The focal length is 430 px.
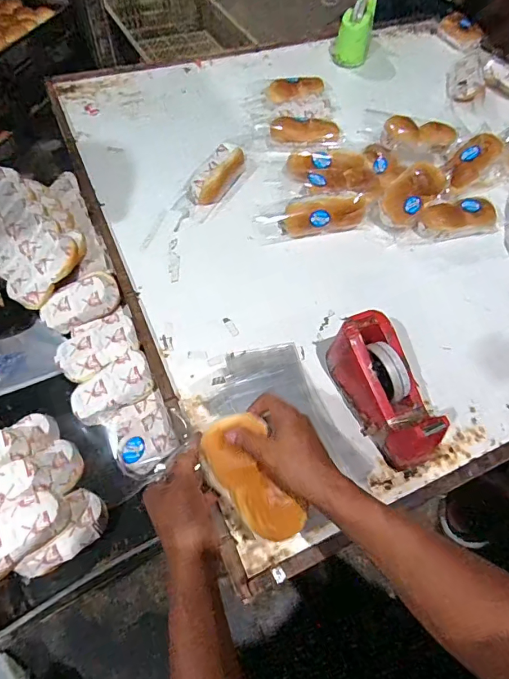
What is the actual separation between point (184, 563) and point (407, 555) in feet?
0.66

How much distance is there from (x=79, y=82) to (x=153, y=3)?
3.583 ft

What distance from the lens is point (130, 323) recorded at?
2.327 ft

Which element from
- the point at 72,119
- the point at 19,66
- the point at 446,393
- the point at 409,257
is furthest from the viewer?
the point at 19,66

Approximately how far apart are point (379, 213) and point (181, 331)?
45.3cm

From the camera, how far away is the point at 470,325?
2.386 ft

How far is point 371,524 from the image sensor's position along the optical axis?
15.73 inches

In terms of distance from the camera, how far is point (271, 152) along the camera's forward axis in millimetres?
943

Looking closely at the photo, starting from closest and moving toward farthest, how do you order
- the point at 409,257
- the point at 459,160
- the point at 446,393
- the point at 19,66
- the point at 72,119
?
1. the point at 446,393
2. the point at 409,257
3. the point at 459,160
4. the point at 72,119
5. the point at 19,66

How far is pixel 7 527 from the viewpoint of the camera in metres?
0.56

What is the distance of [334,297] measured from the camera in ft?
2.49

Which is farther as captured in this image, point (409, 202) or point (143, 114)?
point (143, 114)

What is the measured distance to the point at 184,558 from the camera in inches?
15.11

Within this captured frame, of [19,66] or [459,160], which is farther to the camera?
[19,66]

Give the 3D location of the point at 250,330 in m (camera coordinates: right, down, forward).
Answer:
(-0.007, -0.014, 0.711)

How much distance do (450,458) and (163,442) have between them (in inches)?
16.67

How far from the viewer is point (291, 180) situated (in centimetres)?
89.4

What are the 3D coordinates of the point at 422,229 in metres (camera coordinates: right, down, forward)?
(0.321, -0.209, 0.822)

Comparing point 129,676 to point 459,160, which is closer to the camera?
point 129,676

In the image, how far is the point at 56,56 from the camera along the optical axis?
130.4 cm

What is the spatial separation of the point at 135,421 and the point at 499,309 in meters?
0.65

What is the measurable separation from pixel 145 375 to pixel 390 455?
381 millimetres

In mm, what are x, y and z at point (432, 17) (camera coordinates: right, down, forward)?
(566, -1027, 1371)
